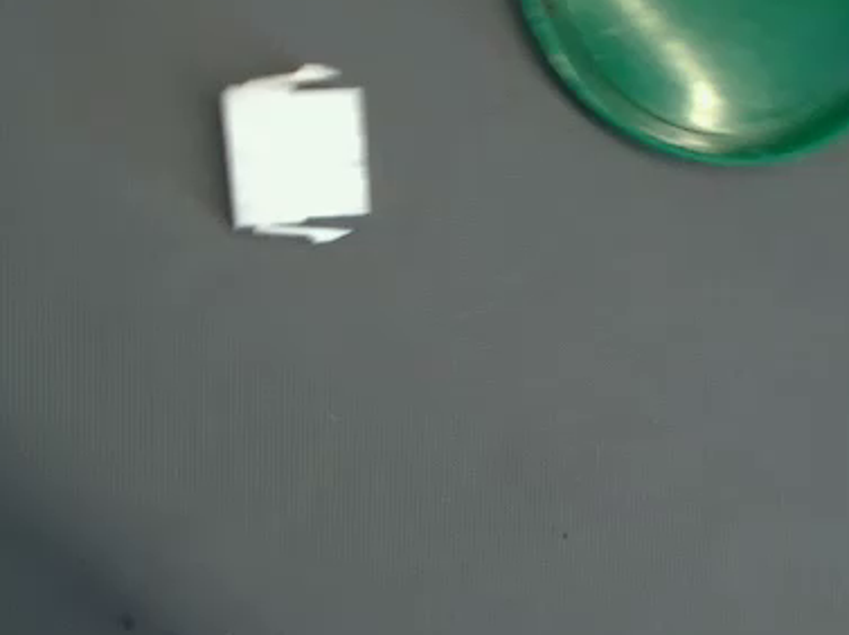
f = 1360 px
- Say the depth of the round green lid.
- 10.5 inches
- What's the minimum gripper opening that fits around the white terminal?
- 1.0 inches
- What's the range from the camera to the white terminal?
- 9.6 inches
